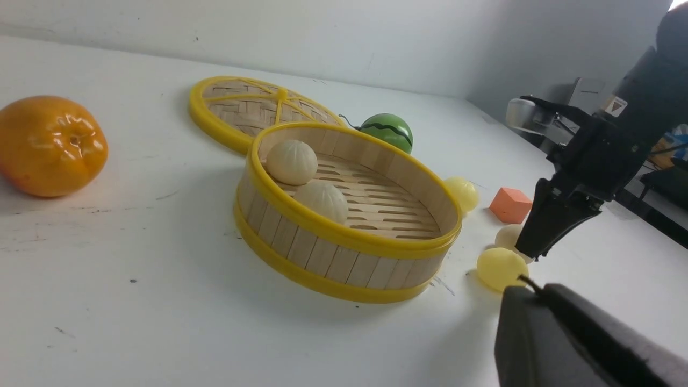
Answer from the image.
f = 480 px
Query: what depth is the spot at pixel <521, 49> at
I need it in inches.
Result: 47.1 inches.
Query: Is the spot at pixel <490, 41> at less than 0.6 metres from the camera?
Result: No.
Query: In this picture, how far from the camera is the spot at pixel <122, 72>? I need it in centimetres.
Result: 64.6 centimetres.
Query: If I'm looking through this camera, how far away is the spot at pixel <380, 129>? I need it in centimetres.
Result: 62.0 centimetres.
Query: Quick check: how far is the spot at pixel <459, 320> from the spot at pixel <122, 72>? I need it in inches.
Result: 20.8 inches.
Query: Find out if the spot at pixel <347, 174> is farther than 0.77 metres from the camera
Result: No.
